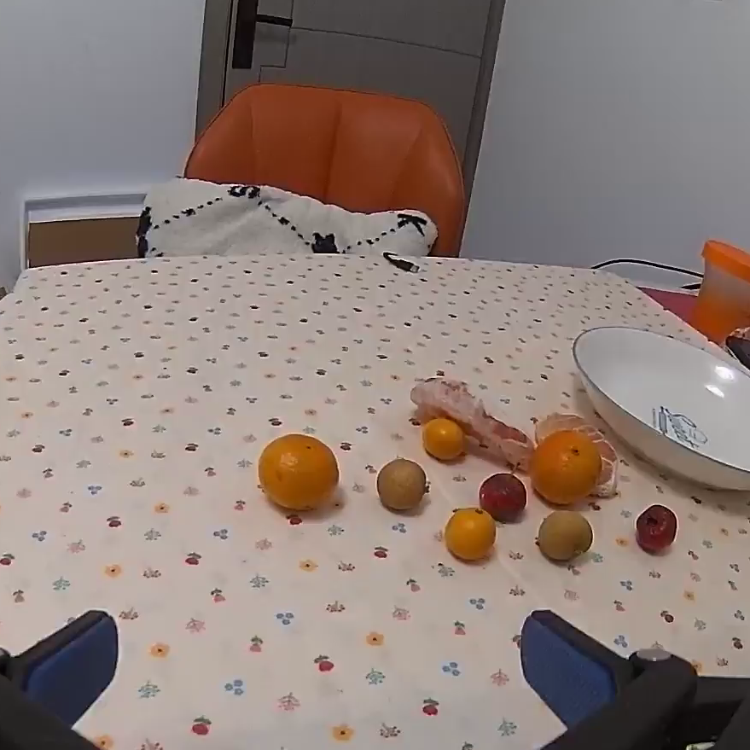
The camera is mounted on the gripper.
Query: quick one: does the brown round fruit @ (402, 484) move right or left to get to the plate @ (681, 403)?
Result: Right
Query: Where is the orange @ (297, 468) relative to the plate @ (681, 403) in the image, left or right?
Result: Left
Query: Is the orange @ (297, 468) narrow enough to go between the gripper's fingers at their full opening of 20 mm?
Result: Nope
